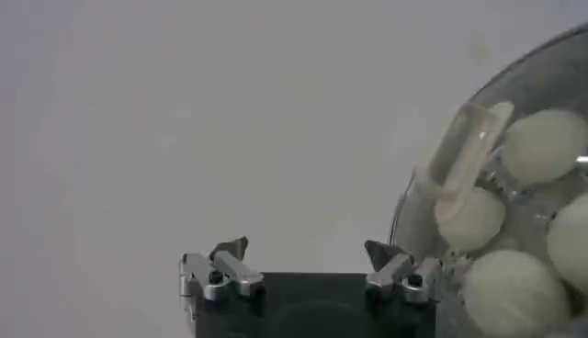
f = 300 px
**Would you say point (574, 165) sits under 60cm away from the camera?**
Yes

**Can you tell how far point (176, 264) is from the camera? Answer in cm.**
55.6cm

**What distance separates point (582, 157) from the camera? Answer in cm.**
28.3cm

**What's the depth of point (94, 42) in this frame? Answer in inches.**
21.8in

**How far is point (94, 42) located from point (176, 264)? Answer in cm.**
43.5cm

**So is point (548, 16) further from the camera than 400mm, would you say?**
Yes

